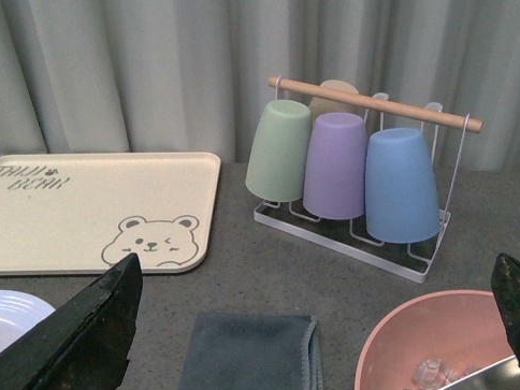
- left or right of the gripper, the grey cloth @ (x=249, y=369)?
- Left
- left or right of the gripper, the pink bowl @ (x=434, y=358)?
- Right
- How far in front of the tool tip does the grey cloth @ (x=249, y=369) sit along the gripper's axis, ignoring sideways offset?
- 15.8 centimeters
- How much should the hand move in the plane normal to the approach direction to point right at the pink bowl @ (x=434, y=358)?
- Right 12.3 centimeters, down 23.7 centimeters
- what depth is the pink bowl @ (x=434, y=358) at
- 34.5 centimeters
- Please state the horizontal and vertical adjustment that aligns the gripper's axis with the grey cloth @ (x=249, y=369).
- Left 2.9 centimeters, down 26.8 centimeters
